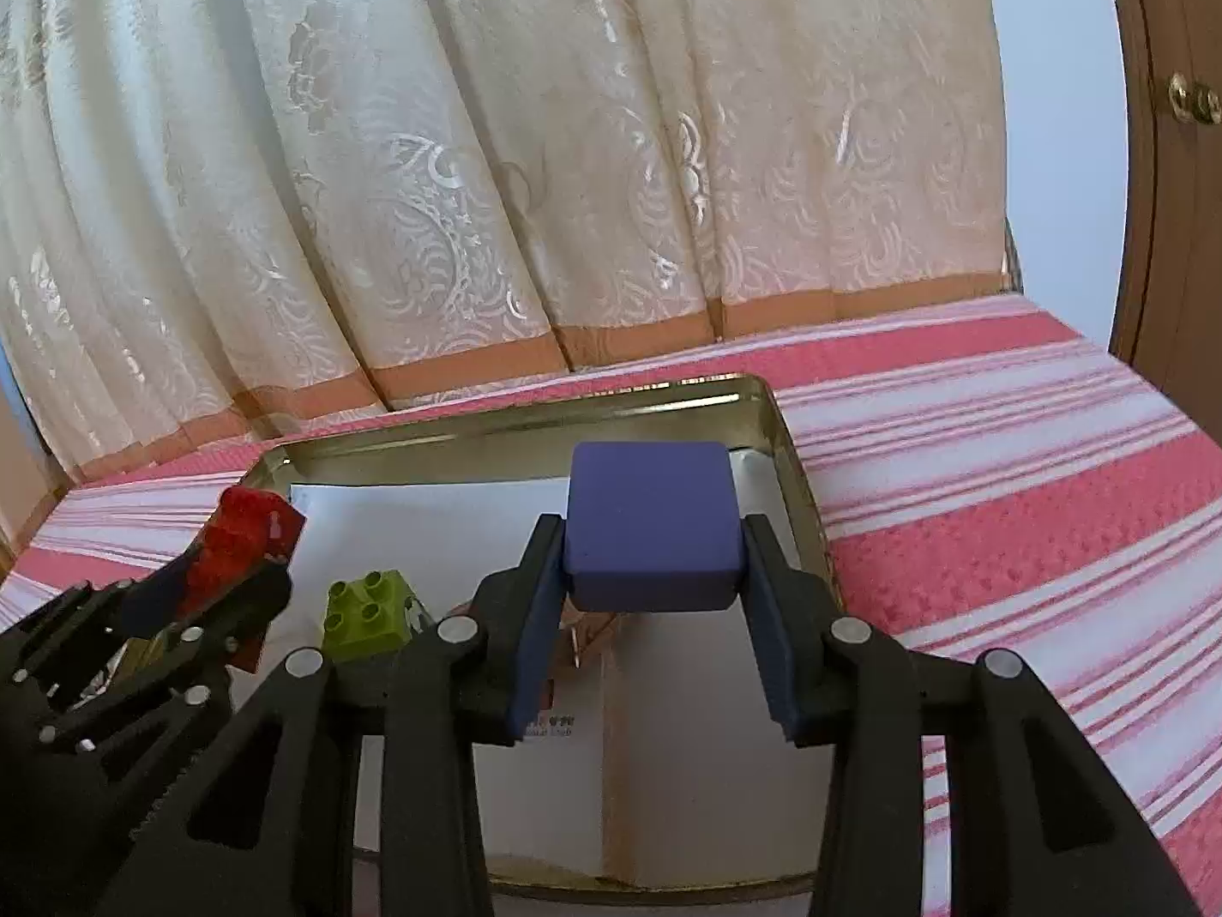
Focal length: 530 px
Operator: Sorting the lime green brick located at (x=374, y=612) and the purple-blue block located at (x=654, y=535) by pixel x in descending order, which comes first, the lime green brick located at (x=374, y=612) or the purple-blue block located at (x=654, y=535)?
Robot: the purple-blue block
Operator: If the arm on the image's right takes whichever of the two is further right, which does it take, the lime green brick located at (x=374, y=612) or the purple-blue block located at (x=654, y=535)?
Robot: the purple-blue block
